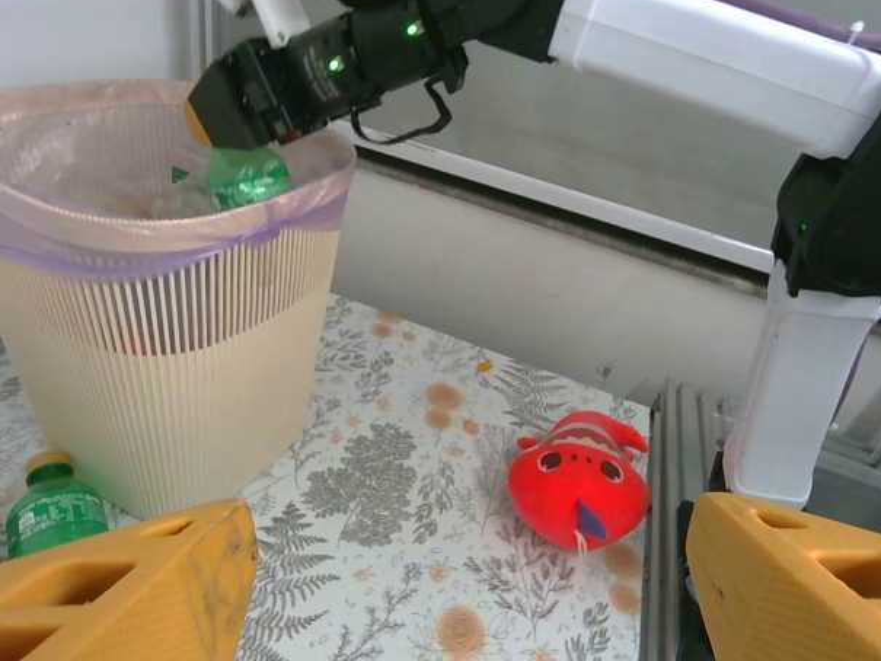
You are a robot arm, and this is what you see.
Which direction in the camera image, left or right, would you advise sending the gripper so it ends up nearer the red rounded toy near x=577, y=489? Right
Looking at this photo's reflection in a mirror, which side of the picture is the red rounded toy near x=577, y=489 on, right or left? Left
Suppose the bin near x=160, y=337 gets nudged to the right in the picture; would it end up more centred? Yes
